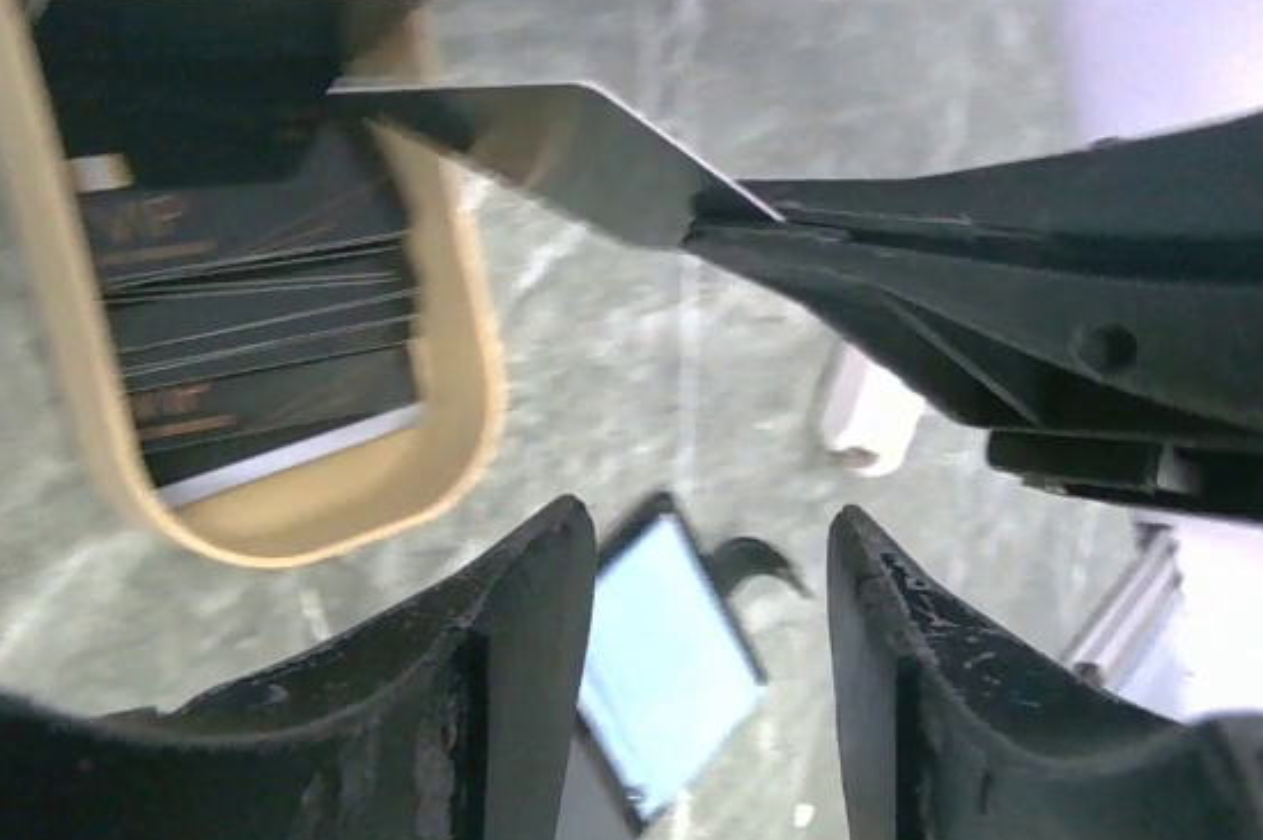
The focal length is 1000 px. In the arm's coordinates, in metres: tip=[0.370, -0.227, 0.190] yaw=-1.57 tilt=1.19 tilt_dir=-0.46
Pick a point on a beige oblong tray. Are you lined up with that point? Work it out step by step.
Beige oblong tray: at (341, 501)
Going straight down, the gripper lands at: (231, 498)
Error right in the picture ≈ 0.029 m
Error up in the picture ≈ -0.001 m
Picture right, in the arm's axes = (cos(yaw), sin(yaw)) = (cos(-1.57), sin(-1.57)) = (0.001, -1.000)
Picture up, in the arm's axes = (-sin(yaw), cos(yaw)) = (1.000, 0.001)
Move = error right × picture right + error up × picture up = 0.029 × (0.001, -1.000) + (-0.001) × (1.000, 0.001) = (-0.001, -0.029) m
Goal = tip + move = (0.370, -0.227) + (-0.001, -0.029) = (0.369, -0.256) m
Distance to move = √((-0.001)² + (-0.029)²) = 0.029 m
Lined up (within 0.02 m)? 0.029 ≥ 0.02, so no
